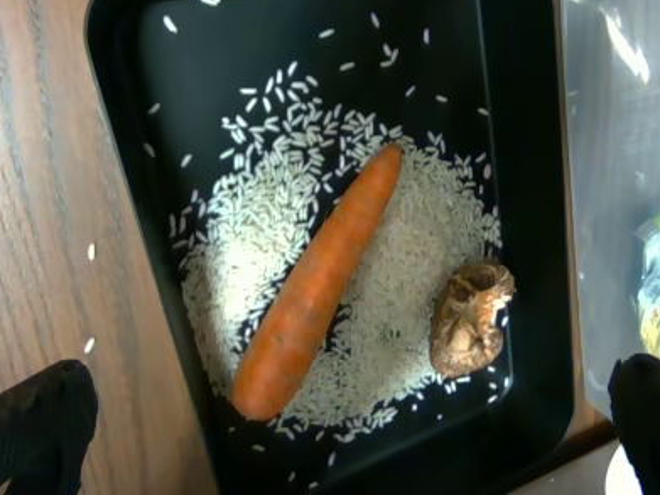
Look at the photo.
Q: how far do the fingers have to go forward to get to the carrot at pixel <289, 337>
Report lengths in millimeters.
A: About 110 millimeters, forward only.
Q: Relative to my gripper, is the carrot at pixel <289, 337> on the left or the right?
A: Left.
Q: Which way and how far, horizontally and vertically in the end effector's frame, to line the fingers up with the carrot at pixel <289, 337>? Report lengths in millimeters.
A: Move the gripper 27 millimeters to the left and 84 millimeters down.
